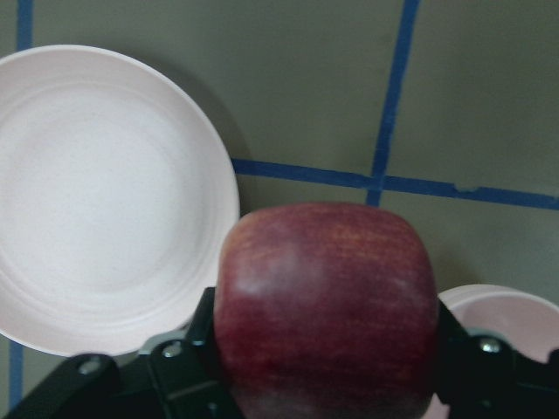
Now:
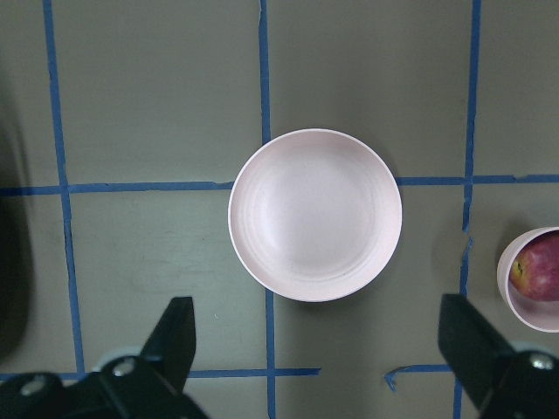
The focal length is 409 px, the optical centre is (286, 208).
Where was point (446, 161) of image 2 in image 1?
[342, 144]
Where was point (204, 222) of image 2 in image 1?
out of view
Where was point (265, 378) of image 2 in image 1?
out of view
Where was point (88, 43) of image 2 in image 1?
out of view
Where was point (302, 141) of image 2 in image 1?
[73, 67]
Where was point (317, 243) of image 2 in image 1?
[100, 255]
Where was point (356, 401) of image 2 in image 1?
out of view
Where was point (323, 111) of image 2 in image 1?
[129, 19]
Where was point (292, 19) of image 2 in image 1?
out of view
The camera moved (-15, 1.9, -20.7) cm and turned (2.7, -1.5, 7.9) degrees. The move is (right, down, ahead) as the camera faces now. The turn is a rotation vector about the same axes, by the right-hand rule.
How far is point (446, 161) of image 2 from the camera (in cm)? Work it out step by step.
Match in image 1: (342, 144)
Lens distortion: small
Without the rotation = (342, 144) rotated by (-2.7, 1.5, -7.9) degrees = (345, 156)
Disparity in x = 345 - 446 = -101 px
Pixels from centre = 345 - 286 = 59 px
Depth = (focal length * move right - pixels from centre * move ahead) / disparity = (409 * (-15) - 59 * (-20.7)) / (-101) = (-6135 - (-1221.3)) / (-101) = -4913.7 / (-101) = 48.7 cm
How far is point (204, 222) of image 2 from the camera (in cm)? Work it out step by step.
Match in image 1: out of view, so can't triangulate
Depth: about 48.8 cm
